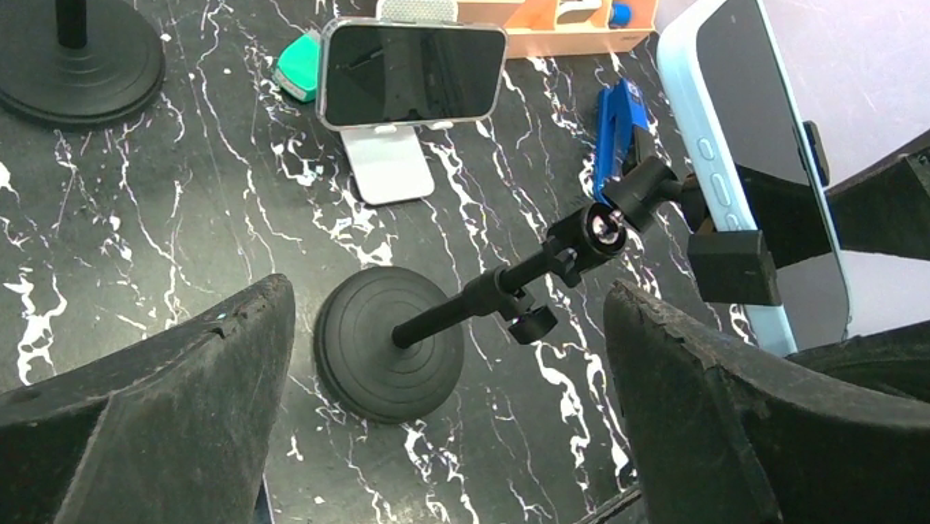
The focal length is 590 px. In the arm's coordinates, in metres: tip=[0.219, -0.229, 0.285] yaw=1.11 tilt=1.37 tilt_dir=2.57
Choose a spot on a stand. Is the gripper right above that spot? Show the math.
Stand: at (74, 77)
Going straight down, the gripper lands at: (242, 422)
Offset right in the image ~ -0.142 m
Offset up in the image ~ 0.202 m
Image right, in the arm's axes = (cos(yaw), sin(yaw)) = (cos(1.11), sin(1.11)) = (0.445, 0.896)
Image up, in the arm's axes = (-sin(yaw), cos(yaw)) = (-0.896, 0.445)
Move = offset right * image right + offset up * image up = -0.142 * (0.445, 0.896) + 0.202 * (-0.896, 0.445) = (-0.244, -0.037) m
Target = tip + move = (0.219, -0.229) + (-0.244, -0.037) = (-0.025, -0.266) m
Distance to move = sqrt((-0.244)**2 + (-0.037)**2) = 0.247 m
Lined up (within 0.02 m)? 0.247 >= 0.02, so no
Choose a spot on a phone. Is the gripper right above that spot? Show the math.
Phone: at (409, 74)
Going straight down, the gripper lands at: (242, 422)
Offset right in the image ~ 0.061 m
Offset up in the image ~ 0.227 m
Image right, in the arm's axes = (cos(yaw), sin(yaw)) = (cos(1.11), sin(1.11)) = (0.445, 0.896)
Image up, in the arm's axes = (-sin(yaw), cos(yaw)) = (-0.896, 0.445)
Move = offset right * image right + offset up * image up = 0.061 * (0.445, 0.896) + 0.227 * (-0.896, 0.445) = (-0.176, 0.156) m
Target = tip + move = (0.219, -0.229) + (-0.176, 0.156) = (0.043, -0.073) m
Distance to move = sqrt((-0.176)**2 + 0.156**2) = 0.235 m
Lined up (within 0.02 m)? 0.235 >= 0.02, so no
